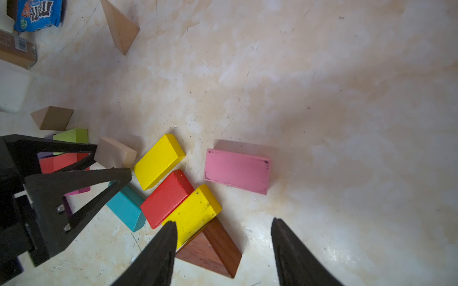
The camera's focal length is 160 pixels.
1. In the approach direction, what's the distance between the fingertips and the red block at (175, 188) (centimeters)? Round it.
7 cm
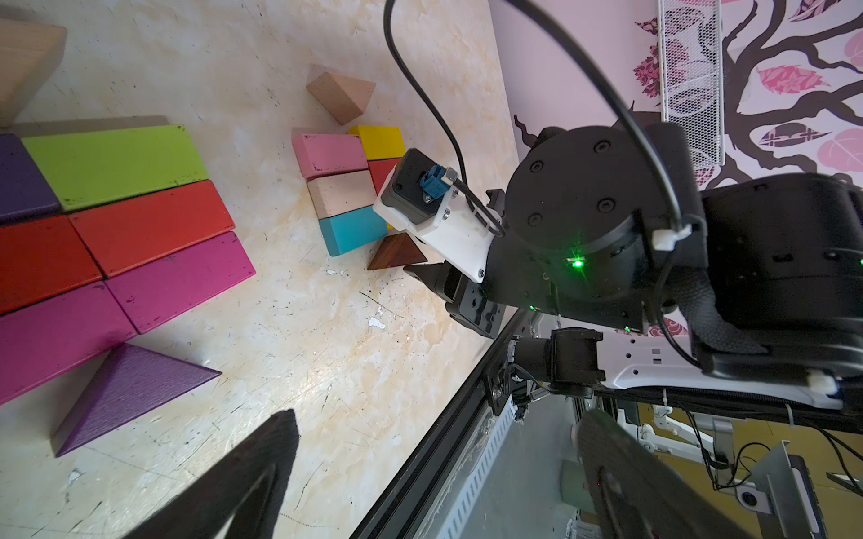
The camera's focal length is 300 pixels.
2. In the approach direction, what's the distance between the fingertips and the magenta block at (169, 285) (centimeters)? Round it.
7 cm
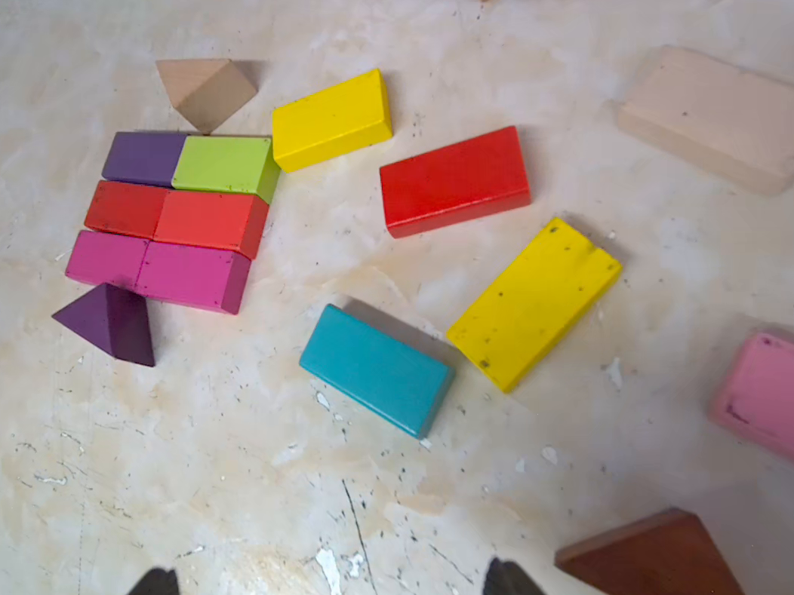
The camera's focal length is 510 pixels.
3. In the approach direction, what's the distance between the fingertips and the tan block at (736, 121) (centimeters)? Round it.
13 cm
